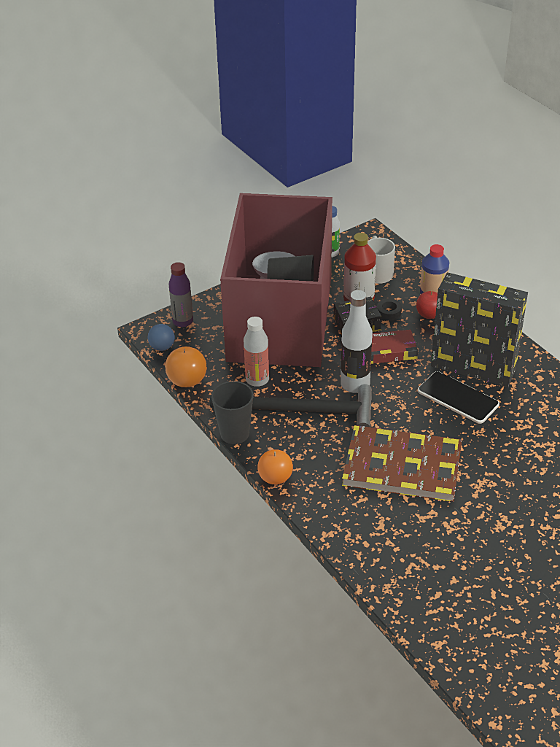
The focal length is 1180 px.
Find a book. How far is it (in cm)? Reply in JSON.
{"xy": [402, 463], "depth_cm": 223.2}
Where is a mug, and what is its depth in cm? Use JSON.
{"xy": [383, 258], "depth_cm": 261.8}
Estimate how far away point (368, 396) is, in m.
2.36
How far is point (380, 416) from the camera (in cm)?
235.3
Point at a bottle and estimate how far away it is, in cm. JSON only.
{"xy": [359, 268], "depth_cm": 253.0}
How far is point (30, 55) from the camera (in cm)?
483.1
